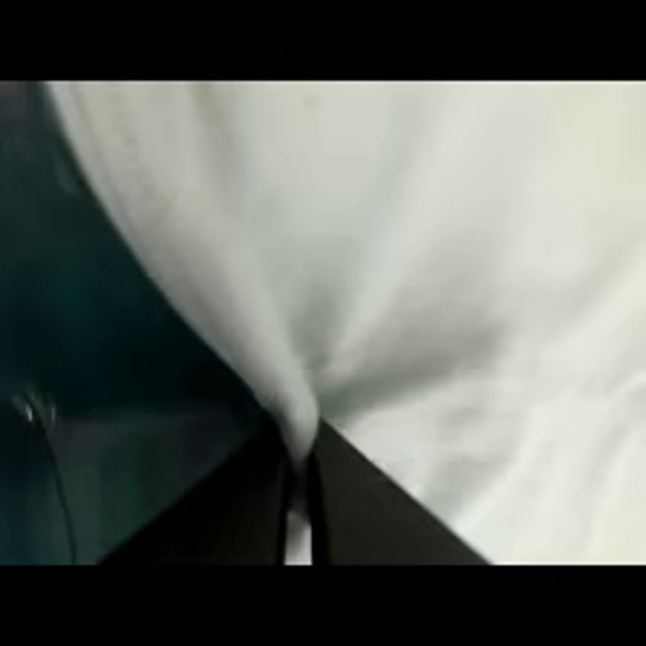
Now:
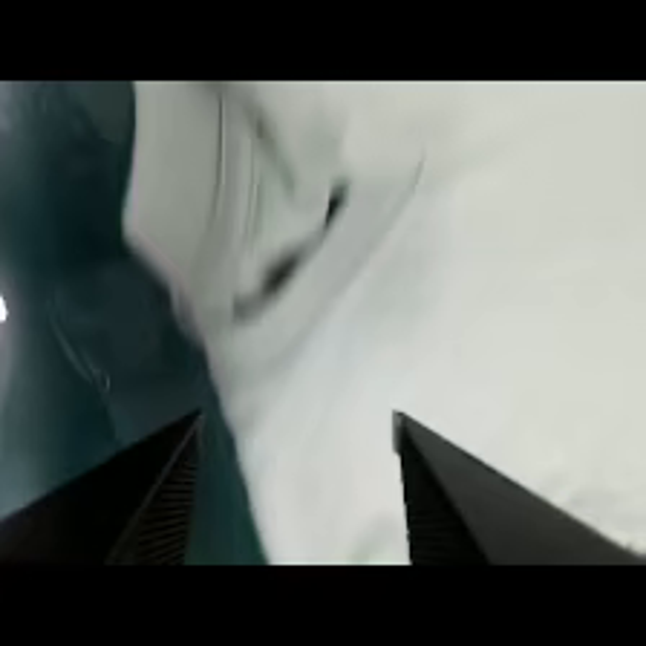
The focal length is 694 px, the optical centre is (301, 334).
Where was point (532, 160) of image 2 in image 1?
out of view
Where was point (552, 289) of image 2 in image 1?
out of view
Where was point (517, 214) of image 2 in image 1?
out of view
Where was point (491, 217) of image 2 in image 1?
out of view
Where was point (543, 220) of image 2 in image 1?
out of view
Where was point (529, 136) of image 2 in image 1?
out of view
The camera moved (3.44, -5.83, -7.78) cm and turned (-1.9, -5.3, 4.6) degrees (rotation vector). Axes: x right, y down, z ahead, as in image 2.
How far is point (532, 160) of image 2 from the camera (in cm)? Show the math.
Same point in image 1: out of view, so can't triangulate
Depth: about 27.4 cm
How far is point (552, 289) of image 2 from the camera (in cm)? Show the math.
Same point in image 1: out of view, so can't triangulate
Depth: about 30.3 cm
